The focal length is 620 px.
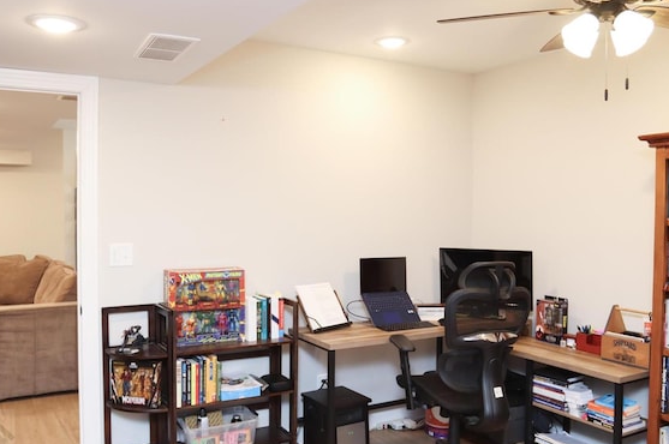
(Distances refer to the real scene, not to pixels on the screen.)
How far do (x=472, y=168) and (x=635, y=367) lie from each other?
1824 millimetres

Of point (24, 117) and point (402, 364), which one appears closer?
point (402, 364)

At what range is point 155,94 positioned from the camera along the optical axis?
3.31 m

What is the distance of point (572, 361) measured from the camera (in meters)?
3.24

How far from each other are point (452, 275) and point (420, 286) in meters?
0.31

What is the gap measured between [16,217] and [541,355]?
21.9 feet

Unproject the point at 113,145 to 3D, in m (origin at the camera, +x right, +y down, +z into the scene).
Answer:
(-1.15, -0.40, 3.21)

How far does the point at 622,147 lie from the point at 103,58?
276cm

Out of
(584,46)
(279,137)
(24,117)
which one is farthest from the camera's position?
(24,117)

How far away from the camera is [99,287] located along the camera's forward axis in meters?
3.18

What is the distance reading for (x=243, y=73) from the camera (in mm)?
3562

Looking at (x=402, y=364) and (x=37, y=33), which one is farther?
(x=402, y=364)

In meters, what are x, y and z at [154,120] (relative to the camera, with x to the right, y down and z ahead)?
(-0.97, -0.54, 3.31)

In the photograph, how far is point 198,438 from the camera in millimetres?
3153

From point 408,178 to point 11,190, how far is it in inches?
224

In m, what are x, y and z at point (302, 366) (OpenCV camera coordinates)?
(-0.20, 0.88, 3.75)

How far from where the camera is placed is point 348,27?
10.9 feet

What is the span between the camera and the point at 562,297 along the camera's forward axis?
3.84 m

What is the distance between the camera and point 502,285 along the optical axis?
340 cm

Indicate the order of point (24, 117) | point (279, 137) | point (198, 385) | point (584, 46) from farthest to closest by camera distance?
point (24, 117), point (279, 137), point (198, 385), point (584, 46)

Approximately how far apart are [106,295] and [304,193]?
129cm

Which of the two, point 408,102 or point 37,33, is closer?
point 37,33

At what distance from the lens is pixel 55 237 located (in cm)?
773
